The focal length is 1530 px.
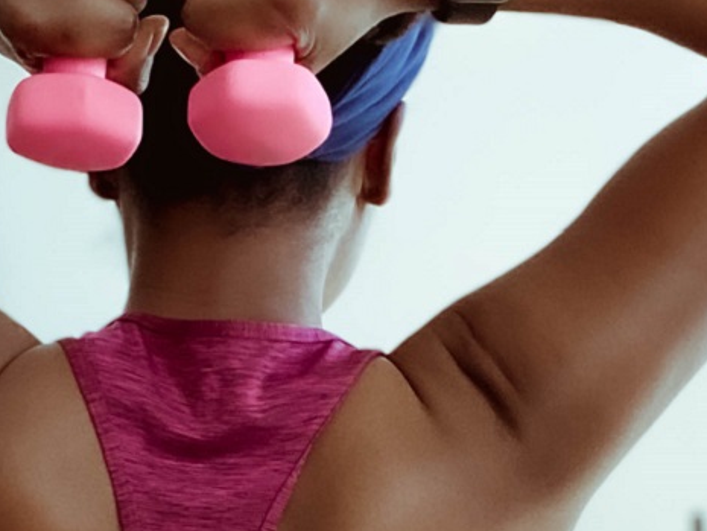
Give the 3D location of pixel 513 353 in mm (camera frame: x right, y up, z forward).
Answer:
(68, -38, 649)

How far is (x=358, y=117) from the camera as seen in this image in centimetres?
75

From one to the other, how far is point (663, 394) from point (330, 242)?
20 centimetres

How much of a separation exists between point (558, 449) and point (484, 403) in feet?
0.12

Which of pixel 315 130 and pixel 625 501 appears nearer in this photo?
pixel 315 130

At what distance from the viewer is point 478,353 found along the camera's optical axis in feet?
2.17

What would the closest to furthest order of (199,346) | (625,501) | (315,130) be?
(315,130) < (199,346) < (625,501)

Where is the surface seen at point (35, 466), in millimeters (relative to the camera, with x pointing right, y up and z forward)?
(-134, -85, 644)

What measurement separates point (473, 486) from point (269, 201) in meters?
0.19

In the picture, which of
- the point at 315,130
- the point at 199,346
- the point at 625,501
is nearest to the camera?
the point at 315,130

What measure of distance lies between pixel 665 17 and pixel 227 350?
0.78 feet

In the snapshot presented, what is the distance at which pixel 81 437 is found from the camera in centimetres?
65

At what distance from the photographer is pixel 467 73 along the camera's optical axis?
365 cm

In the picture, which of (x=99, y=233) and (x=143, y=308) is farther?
(x=99, y=233)

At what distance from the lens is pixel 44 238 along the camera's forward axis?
11.9 ft

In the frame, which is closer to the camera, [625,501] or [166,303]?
[166,303]

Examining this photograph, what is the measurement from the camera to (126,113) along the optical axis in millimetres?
572

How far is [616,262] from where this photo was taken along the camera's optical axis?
649 millimetres

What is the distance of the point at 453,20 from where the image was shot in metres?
0.64

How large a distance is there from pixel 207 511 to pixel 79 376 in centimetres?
9

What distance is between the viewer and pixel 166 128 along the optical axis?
74 centimetres

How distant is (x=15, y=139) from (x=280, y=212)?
0.20 metres

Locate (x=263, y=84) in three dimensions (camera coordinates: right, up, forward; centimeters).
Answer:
(-3, 7, 56)
